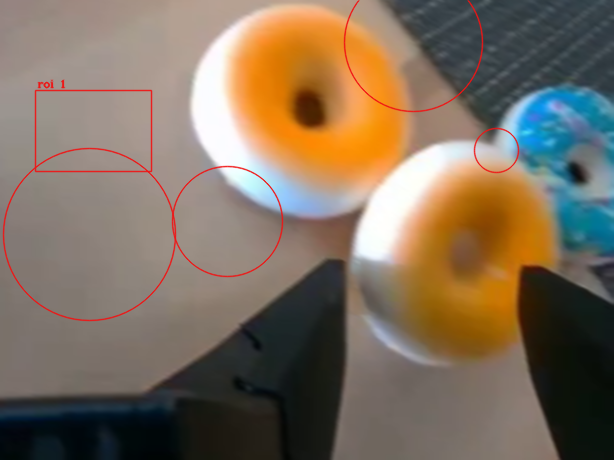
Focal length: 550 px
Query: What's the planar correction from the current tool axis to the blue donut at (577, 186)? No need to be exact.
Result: Right by 4 centimeters, up by 0 centimeters.
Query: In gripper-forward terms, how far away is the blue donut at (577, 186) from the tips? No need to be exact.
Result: 5 centimeters.
